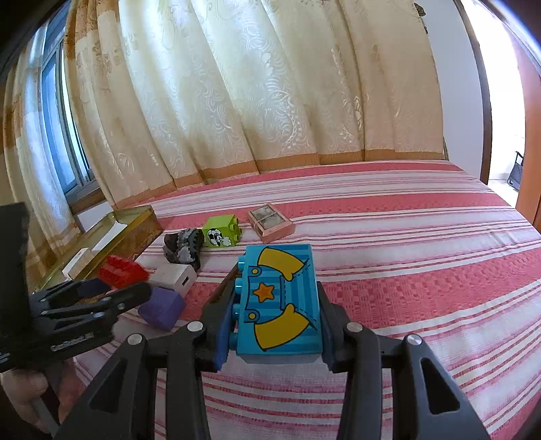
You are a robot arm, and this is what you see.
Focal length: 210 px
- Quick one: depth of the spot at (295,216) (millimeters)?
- approx. 292mm
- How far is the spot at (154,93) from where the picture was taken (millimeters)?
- approx. 369mm
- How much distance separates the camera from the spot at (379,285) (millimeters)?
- approx. 164mm
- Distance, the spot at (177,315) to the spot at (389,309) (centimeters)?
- approx. 19.1cm
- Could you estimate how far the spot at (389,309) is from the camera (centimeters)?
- approx. 14.1cm
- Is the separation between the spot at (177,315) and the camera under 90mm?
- no
